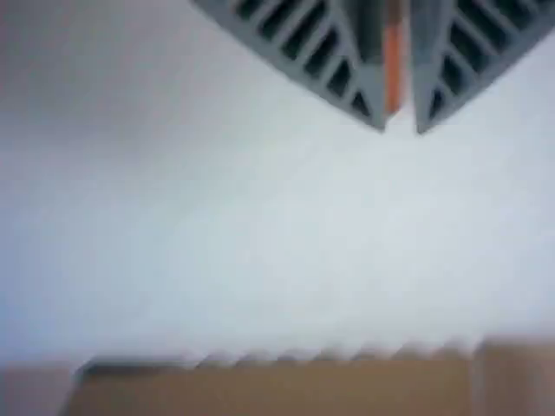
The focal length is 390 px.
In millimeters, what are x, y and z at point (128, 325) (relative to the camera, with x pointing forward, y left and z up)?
(207, 73, -64)

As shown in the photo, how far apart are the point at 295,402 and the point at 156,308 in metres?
0.086

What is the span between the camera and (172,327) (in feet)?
0.687

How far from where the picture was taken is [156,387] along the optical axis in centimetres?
19.0

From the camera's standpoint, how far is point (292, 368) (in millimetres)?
204

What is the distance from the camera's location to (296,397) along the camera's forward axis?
195mm

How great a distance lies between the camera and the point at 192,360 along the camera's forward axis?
0.201m

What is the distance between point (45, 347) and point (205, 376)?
0.263ft

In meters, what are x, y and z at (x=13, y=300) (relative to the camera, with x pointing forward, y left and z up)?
(0.205, 0.132, -0.051)

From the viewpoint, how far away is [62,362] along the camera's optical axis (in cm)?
19.3

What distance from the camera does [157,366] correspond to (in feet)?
0.645

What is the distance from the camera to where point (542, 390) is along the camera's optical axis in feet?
0.705

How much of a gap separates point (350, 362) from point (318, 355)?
0.057ft
